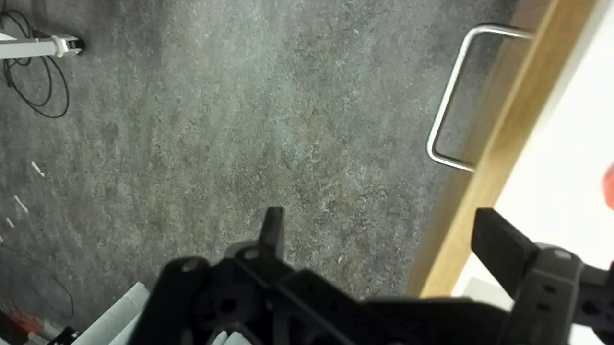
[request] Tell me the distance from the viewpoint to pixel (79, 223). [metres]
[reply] 2.006
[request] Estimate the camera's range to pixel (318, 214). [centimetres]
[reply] 129.8
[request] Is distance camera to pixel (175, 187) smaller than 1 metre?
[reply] No
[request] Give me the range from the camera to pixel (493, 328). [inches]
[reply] 3.4
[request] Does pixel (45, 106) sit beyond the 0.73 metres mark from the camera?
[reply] Yes
